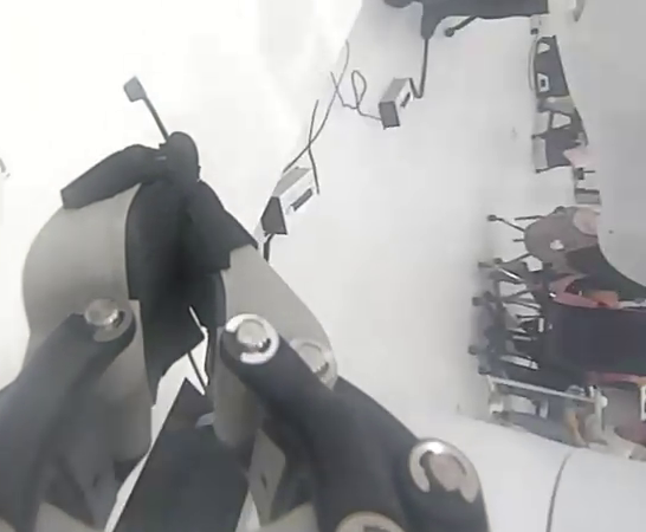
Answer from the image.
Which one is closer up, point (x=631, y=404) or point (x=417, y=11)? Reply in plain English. The nearer to the camera, of point (x=631, y=404) and point (x=417, y=11), is point (x=417, y=11).
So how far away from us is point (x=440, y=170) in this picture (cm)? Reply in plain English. The estimated depth of point (x=440, y=170) from the camera is 315 centimeters.
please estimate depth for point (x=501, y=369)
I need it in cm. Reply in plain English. Along the camera's viewing axis, point (x=501, y=369) is 402 centimeters out.
